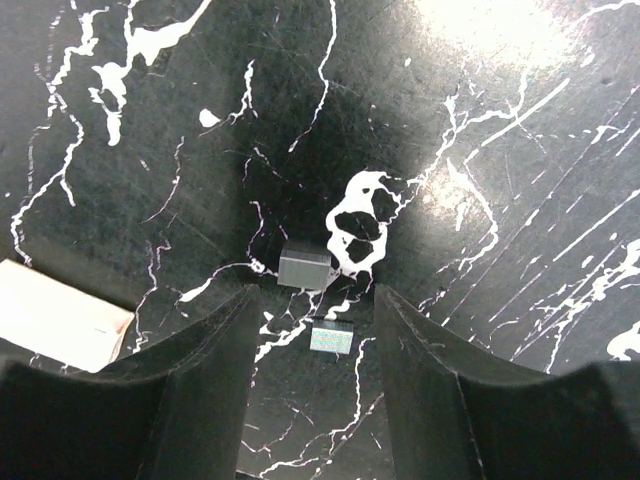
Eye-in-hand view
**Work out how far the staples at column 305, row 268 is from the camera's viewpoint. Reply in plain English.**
It's roughly 14.6 cm from the lens.

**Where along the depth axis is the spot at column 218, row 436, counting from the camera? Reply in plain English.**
About 9.1 cm.

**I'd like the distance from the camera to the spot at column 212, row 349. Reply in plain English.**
Roughly 8.7 cm.

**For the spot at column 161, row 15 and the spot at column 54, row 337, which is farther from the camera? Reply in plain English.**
The spot at column 54, row 337 is further away.

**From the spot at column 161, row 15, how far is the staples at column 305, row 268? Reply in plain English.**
About 9.2 cm, straight-line.

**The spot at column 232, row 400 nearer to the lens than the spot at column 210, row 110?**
yep

